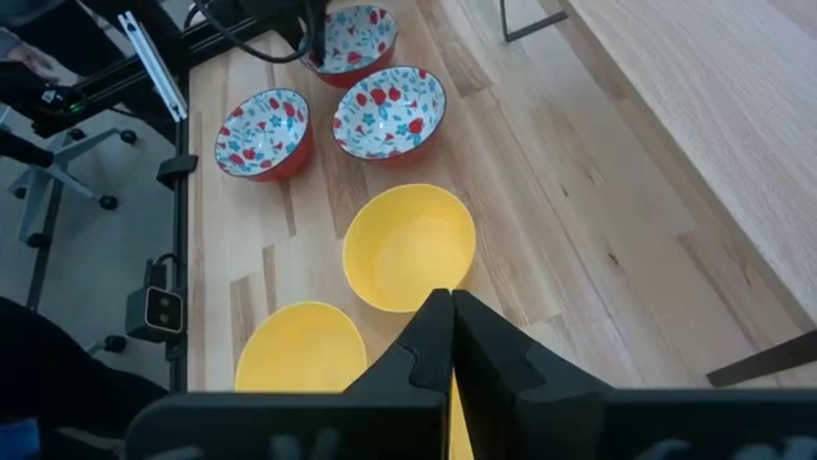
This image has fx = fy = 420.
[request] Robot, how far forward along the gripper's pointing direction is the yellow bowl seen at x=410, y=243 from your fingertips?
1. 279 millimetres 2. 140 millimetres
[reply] 1
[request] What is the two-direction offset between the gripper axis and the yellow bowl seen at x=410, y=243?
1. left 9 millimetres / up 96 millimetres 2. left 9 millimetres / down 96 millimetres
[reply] 2
